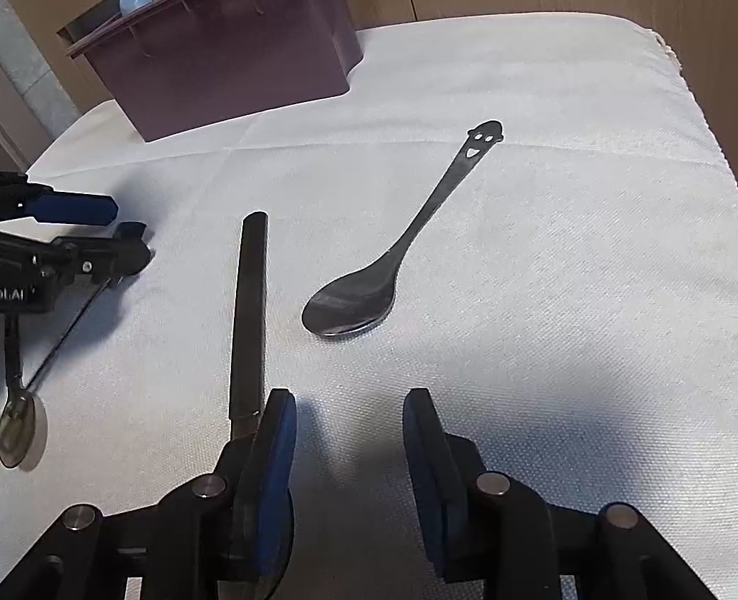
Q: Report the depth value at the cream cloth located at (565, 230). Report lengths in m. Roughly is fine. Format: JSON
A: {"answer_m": 0.15}
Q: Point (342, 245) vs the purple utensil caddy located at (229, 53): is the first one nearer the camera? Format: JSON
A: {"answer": true}
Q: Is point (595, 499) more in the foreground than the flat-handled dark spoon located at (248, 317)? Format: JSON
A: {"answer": true}
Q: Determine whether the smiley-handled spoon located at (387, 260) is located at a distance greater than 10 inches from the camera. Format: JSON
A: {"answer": false}
